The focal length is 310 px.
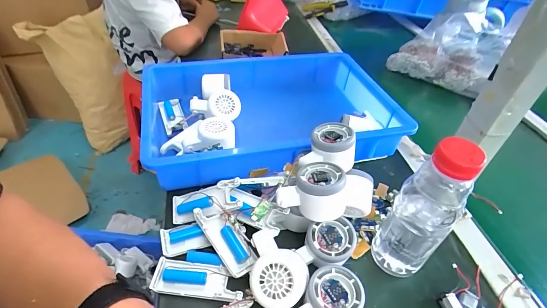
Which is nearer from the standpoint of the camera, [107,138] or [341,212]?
[341,212]

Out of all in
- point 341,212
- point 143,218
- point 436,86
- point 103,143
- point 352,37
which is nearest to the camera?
point 341,212

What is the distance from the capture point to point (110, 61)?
131.0cm

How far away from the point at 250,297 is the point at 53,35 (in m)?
1.403

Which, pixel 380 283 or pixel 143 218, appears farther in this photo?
pixel 143 218

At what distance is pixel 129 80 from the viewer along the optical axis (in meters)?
1.116

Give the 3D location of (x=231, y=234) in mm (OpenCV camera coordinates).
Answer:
(-53, 101, 388)

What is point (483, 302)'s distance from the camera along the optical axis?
36.5 centimetres

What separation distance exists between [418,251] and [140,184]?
4.200 ft

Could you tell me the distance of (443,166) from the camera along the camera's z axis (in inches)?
10.92

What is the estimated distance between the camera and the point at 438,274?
1.295 feet

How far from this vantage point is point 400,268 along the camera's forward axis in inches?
15.04

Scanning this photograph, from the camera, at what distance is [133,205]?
4.261 feet

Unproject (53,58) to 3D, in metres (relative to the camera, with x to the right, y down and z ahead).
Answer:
(-0.923, -0.399, 1.295)

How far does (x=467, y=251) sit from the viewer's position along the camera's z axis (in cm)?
42.1

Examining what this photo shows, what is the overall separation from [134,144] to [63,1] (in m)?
0.682

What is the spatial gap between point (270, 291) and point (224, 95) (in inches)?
12.96

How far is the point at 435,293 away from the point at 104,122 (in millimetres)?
1512

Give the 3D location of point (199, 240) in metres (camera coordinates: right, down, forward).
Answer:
(-0.097, 0.114, 0.408)

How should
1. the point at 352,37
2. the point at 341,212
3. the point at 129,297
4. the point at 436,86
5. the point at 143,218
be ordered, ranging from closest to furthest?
the point at 129,297, the point at 341,212, the point at 436,86, the point at 352,37, the point at 143,218

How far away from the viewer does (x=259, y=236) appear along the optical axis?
361mm

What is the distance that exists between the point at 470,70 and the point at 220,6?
31.38 inches

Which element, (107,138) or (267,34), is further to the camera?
(107,138)
